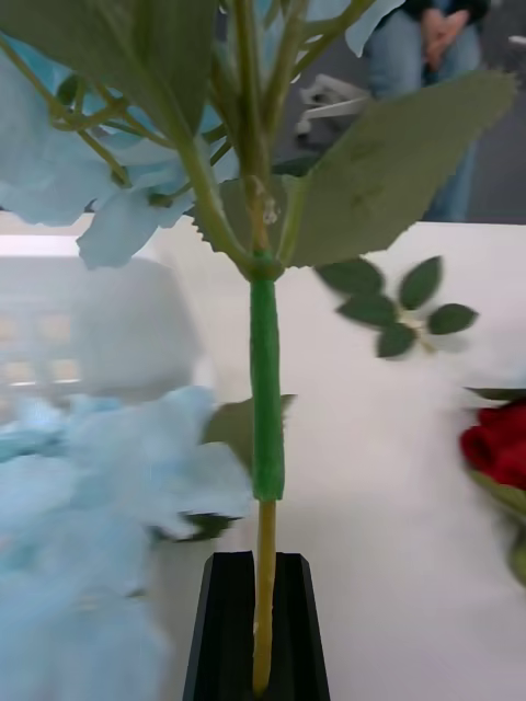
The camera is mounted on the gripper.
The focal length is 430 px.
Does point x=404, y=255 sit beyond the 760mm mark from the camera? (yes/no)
no
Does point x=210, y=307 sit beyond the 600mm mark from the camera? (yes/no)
no
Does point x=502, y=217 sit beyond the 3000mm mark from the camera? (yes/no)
no
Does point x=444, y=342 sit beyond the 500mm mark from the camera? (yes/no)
no
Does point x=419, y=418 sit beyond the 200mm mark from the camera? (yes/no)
yes
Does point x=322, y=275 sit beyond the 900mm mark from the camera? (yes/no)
no
